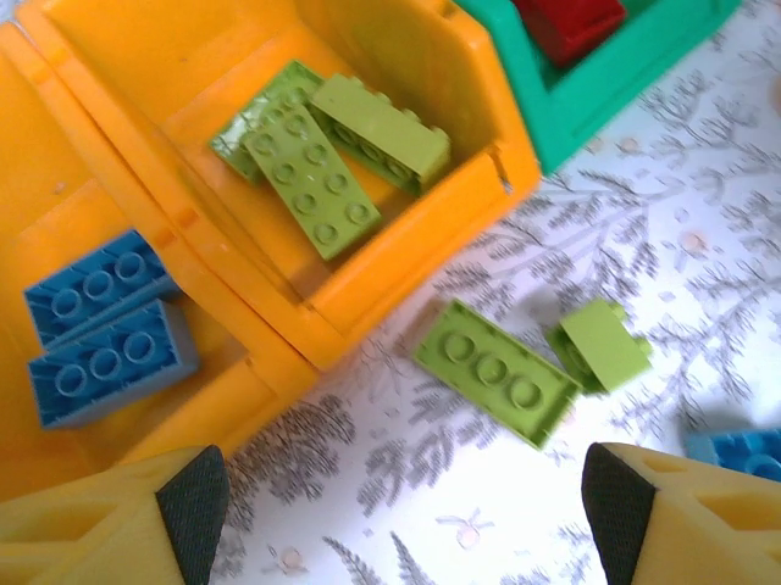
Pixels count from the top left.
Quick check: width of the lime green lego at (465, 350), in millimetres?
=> 31 millimetres.
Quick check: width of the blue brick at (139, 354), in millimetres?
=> 33 millimetres.
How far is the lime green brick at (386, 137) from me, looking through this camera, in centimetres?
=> 20.2 centimetres.
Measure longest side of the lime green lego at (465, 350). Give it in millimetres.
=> 62 millimetres.
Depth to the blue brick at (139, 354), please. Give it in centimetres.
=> 20.2 centimetres.
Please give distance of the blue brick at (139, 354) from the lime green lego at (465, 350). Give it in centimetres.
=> 13.9 centimetres.
